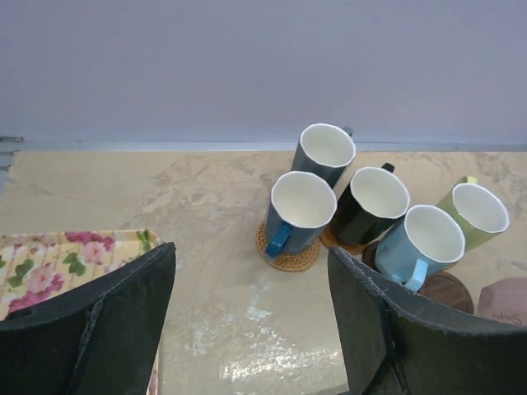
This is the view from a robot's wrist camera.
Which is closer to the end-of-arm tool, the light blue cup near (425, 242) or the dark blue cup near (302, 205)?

dark blue cup

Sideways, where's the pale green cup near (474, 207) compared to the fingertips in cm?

right by 31.4

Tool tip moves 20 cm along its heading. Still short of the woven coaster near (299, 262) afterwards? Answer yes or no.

no

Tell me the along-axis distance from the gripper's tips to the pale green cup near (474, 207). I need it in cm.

22.2

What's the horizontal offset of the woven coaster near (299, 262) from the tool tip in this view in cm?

right by 5.4

